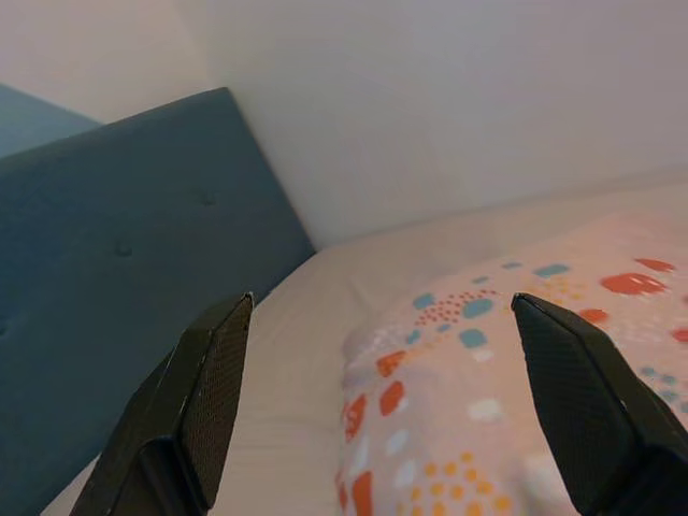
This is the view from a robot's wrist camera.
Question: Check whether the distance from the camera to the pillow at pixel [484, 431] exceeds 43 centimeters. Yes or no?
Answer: No.

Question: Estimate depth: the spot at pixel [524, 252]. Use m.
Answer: 0.414 meters.

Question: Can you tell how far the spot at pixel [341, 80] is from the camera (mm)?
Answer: 878 millimeters.

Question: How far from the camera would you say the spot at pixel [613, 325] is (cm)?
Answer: 25.7 centimeters.

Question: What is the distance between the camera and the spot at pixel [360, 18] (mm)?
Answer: 811 millimeters.

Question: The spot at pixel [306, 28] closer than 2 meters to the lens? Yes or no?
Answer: Yes.

